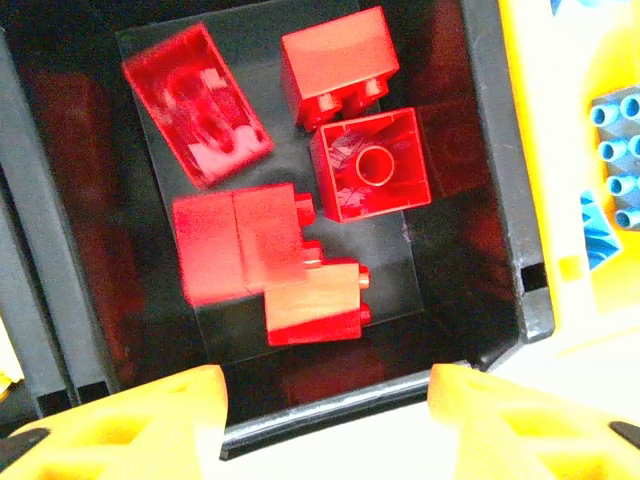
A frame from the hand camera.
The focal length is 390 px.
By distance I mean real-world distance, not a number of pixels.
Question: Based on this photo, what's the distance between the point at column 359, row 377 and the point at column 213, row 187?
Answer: 0.095 metres.

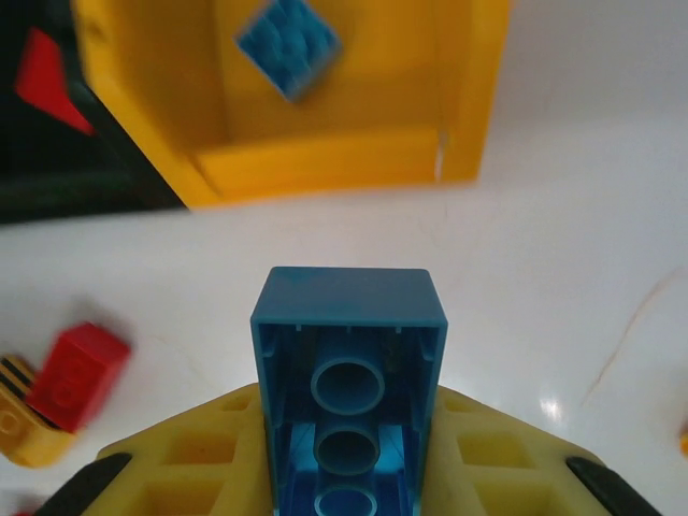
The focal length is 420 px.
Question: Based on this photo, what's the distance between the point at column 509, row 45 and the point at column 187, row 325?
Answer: 0.204 metres.

